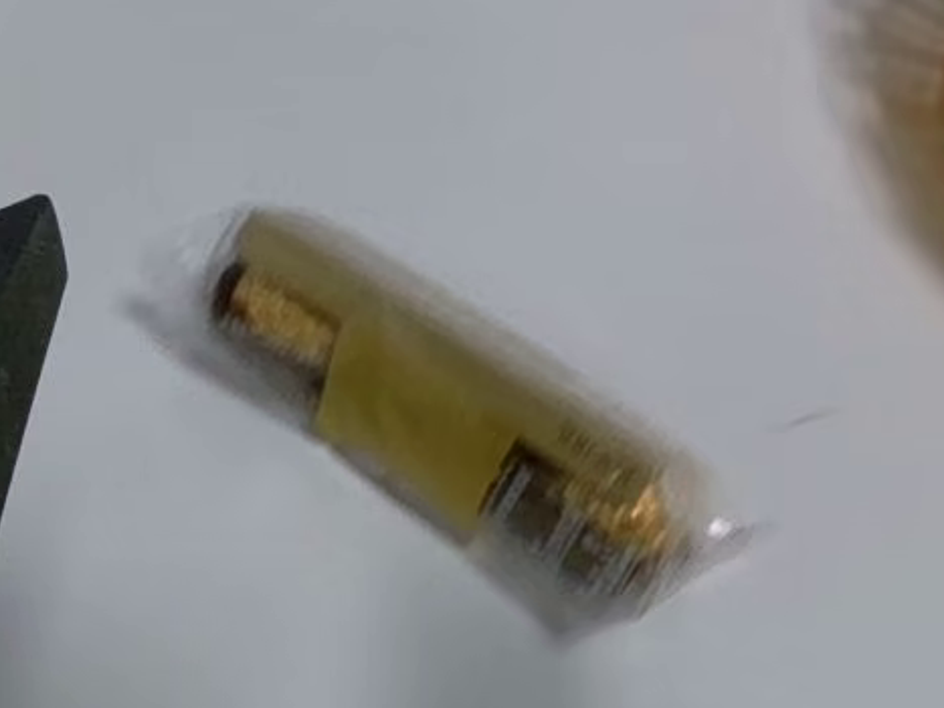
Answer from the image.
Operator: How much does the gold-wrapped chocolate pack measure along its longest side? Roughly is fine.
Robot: 11 cm
